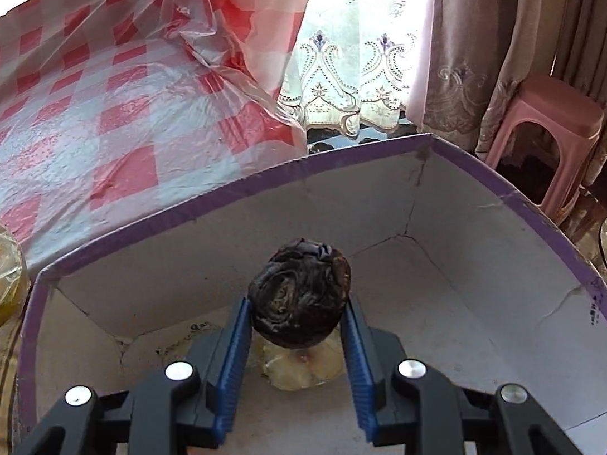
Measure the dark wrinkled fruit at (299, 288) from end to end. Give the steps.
Actual size ~ 3.7 cm
Endpoints: (278, 345), (317, 243)
Size in pixels = sqrt((317 - 278)**2 + (345 - 243)**2) = 109 px
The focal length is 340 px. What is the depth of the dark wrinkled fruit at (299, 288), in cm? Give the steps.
Depth = focal length * actual size / size in pixels = 340 * 3.7 / 109 = 11.5 cm
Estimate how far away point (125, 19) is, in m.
0.484
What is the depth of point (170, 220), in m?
0.205
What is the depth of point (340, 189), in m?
0.247
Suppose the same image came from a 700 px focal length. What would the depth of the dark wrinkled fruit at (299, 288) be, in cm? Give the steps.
Depth = focal length * actual size / size in pixels = 700 * 3.7 / 109 = 23.8 cm
